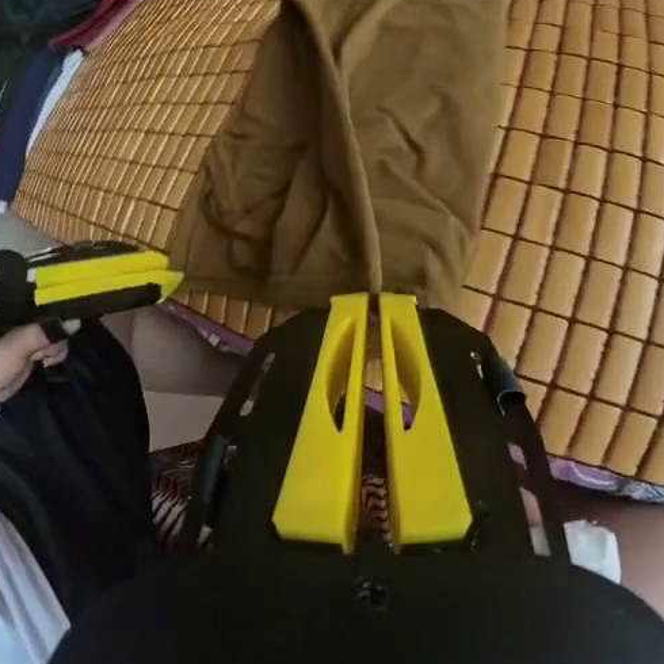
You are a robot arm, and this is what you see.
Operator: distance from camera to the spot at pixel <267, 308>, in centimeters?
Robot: 23.0 cm.
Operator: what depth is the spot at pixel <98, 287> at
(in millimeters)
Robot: 195 mm.
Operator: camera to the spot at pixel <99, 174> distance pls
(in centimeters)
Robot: 33.3 cm.
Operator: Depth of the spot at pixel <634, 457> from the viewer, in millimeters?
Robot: 142 mm.
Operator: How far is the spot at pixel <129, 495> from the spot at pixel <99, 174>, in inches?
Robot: 11.9 in.
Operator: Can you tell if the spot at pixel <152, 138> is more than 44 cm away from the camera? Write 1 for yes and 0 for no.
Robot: 0
